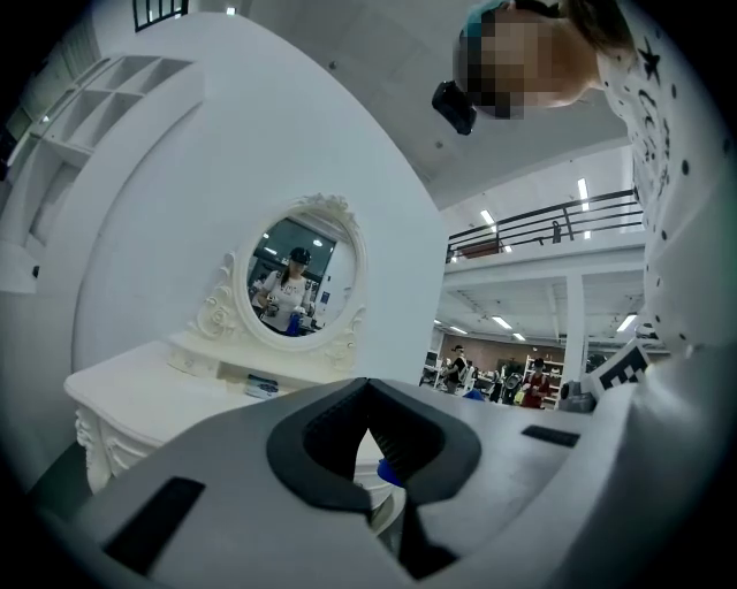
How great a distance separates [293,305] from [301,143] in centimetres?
77.9

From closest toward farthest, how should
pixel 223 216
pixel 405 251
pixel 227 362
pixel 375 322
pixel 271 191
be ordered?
1. pixel 227 362
2. pixel 223 216
3. pixel 271 191
4. pixel 375 322
5. pixel 405 251

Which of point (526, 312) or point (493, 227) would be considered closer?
point (493, 227)

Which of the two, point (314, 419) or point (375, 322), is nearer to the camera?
point (314, 419)

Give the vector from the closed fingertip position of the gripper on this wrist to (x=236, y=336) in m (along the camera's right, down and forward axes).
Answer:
(-0.472, 0.096, 0.415)

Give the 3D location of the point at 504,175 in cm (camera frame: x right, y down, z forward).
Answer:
(313.3, -273.0, 288.8)

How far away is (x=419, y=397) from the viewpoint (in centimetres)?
8.2

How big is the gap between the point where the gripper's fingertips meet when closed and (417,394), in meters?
0.030

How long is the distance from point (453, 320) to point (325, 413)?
18.207ft

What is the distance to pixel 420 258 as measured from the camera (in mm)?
1053

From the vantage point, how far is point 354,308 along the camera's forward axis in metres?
0.772

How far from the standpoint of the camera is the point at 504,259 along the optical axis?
2338 mm

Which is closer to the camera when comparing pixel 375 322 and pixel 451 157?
pixel 375 322

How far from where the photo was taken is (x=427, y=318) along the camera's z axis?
3.543 feet

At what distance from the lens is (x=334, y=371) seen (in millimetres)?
707

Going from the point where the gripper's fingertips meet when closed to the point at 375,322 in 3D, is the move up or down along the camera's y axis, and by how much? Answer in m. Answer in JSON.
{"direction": "down", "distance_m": 0.084}

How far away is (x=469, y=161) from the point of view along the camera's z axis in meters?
3.440

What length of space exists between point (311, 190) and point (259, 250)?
1.137 feet

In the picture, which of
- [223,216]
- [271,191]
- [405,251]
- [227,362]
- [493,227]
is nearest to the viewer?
[227,362]

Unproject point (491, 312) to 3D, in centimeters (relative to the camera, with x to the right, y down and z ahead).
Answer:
(344.2, 49.5, 425.0)

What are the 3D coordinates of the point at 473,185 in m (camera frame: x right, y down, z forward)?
(2.699, -2.776, 3.596)

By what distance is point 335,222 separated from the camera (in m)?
0.750

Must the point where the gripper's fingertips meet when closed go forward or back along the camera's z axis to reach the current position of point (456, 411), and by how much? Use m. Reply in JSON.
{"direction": "back", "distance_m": 0.043}

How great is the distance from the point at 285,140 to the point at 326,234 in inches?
20.35

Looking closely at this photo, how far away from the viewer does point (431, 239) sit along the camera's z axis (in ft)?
3.718

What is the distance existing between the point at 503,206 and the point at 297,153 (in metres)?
5.540

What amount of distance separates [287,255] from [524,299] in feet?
14.724
